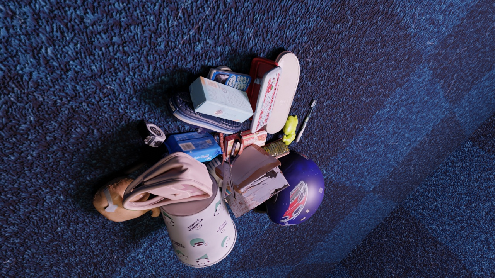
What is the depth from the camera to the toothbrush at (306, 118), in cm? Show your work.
Opposite edges: (315, 99), (296, 142)
Actual span across the line of sight ≈ 17.2 cm
Apparent span = sqrt((315 - 296)^2 + (142 - 99)^2) = 47 px
Focal length ≈ 350 px
Distance = focal length * actual span / apparent span = 350 * 17.2 / 47 = 128.1 cm
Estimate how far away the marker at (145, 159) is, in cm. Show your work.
Opposite edges: (123, 173), (165, 145)
Actual span across the line of sight ≈ 14.2 cm
Apparent span = sqrt((165 - 123)^2 + (173 - 145)^2) = 50 px
Distance = focal length * actual span / apparent span = 350 * 14.2 / 50 = 99.4 cm
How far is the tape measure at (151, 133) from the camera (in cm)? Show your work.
Opposite edges: (137, 126), (164, 140)
Actual span across the line of sight ≈ 7.9 cm
Apparent span = sqrt((164 - 137)^2 + (140 - 126)^2) = 30 px
Distance = focal length * actual span / apparent span = 350 * 7.9 / 30 = 92.2 cm
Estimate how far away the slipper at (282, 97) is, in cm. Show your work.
Opposite edges: (289, 51), (277, 132)
Actual span across the line of sight ≈ 25.1 cm
Apparent span = sqrt((289 - 277)^2 + (132 - 51)^2) = 82 px
Distance = focal length * actual span / apparent span = 350 * 25.1 / 82 = 107.1 cm
